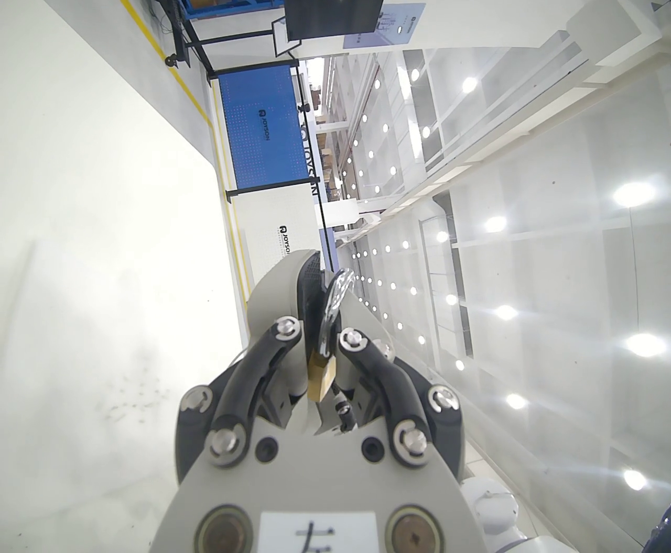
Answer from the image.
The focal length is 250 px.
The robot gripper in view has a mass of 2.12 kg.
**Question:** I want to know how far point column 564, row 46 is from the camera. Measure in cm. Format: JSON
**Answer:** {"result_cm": 298}

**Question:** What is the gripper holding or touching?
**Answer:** It is holding a brass-coloured padlock with a shiny silver metal shackle between its fingers.

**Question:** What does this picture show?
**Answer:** A grey and black robot gripper is seen from its wrist camera in a large, bright indoor hall with white walls, blue panels and many ceiling lights.

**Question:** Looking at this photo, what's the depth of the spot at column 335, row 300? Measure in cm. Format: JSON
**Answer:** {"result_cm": 11}

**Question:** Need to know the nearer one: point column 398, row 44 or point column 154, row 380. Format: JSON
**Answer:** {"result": "point column 154, row 380"}

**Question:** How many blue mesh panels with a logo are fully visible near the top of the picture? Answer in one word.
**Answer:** One

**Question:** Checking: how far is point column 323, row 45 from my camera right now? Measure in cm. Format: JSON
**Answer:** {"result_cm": 274}

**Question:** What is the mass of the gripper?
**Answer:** The gripper has a mass of 2.12 kg.

